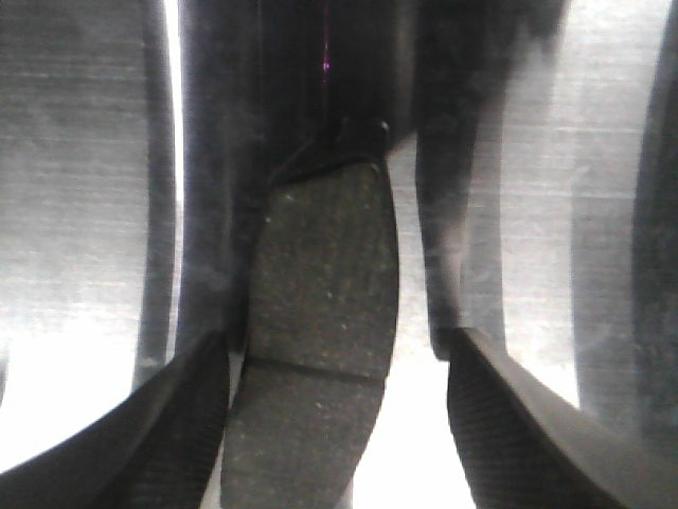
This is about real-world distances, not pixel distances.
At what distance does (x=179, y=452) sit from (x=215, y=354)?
0.027 m

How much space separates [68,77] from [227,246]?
5.3 centimetres

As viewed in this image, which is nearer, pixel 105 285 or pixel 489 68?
pixel 489 68

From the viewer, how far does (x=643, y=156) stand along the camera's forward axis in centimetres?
12.0

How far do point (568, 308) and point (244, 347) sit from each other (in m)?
0.081

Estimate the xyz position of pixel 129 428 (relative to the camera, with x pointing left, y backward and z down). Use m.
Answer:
(0.030, -0.077, 0.028)

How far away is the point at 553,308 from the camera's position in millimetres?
132

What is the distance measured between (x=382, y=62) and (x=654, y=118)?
61mm

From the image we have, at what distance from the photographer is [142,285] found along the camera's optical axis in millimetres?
136

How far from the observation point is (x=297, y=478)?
0.120 metres

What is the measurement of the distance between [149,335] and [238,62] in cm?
7.5

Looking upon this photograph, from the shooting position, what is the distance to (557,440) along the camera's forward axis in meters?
0.072

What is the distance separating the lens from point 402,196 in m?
0.125

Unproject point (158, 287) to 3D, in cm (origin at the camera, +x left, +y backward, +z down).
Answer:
(4.6, -13.6, 1.3)

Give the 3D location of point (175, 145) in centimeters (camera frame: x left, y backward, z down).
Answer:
(3.8, -12.4, -2.2)

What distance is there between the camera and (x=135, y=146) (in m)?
0.125

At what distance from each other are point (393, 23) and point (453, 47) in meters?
0.014

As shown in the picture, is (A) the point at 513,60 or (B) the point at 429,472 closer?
(A) the point at 513,60

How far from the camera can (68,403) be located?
148 millimetres

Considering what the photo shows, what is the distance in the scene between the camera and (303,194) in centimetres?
10.8

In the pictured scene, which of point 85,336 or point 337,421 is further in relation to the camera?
point 85,336
